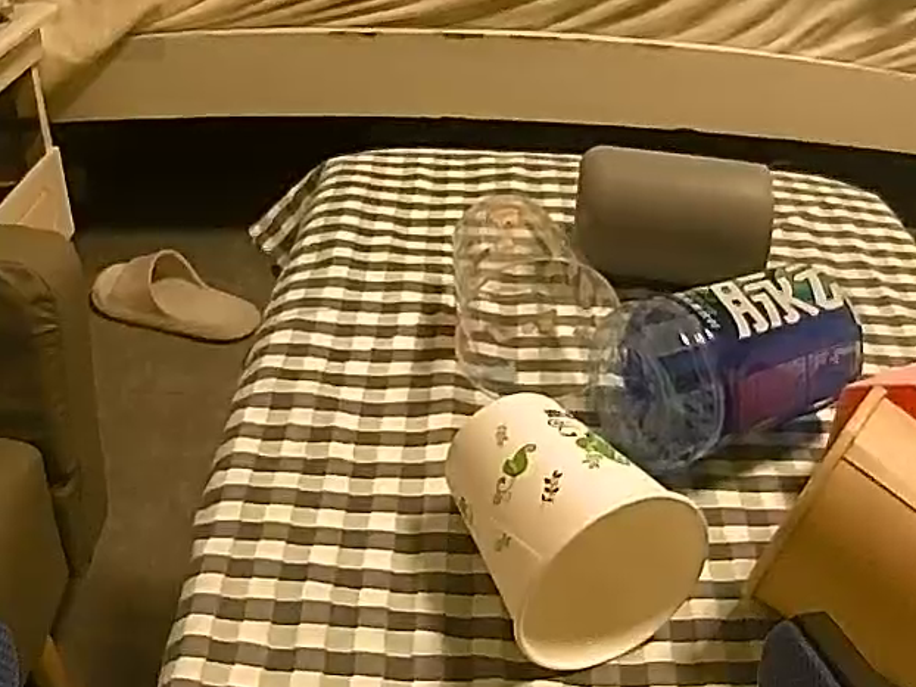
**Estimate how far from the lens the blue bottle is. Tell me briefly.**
0.330 m, roughly.

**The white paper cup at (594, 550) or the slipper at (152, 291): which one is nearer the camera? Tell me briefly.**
the white paper cup

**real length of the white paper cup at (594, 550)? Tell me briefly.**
Roughly 0.097 m.

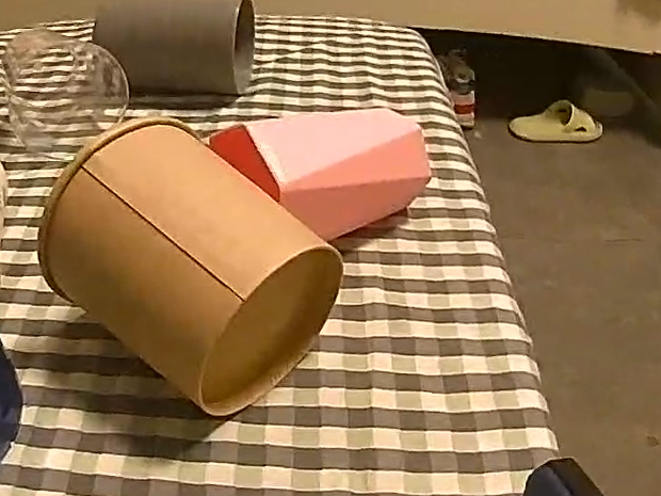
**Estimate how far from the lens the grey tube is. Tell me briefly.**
0.411 m, roughly.

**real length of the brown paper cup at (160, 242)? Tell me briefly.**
Roughly 0.116 m.

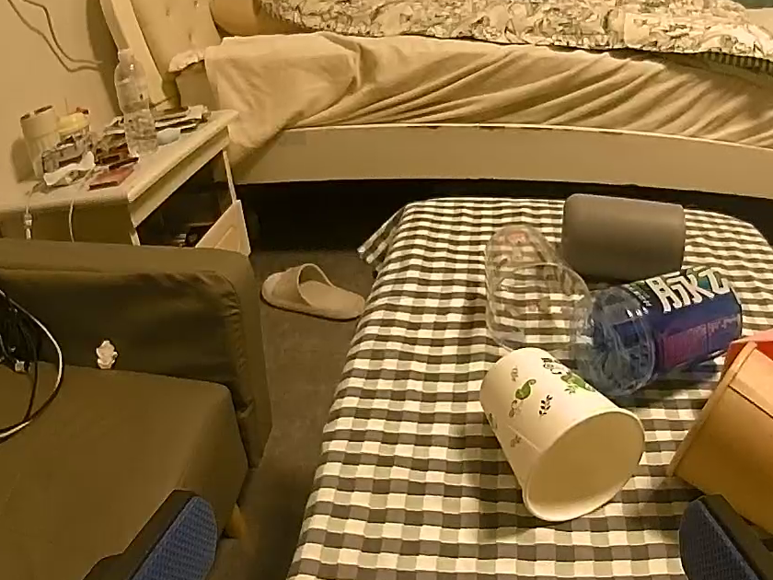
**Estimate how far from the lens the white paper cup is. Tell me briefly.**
0.263 m, roughly.

